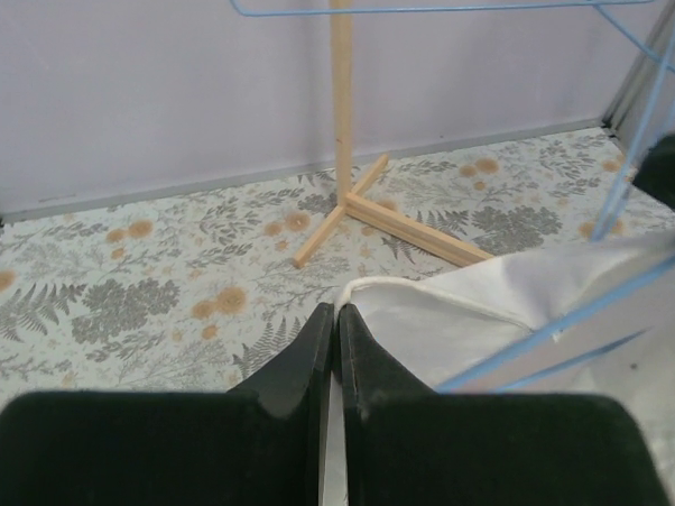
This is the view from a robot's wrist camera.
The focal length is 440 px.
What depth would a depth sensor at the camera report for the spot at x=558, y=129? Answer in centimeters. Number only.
84.7
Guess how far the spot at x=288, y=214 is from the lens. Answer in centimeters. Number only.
73.3
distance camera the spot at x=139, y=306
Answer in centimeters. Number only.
63.6
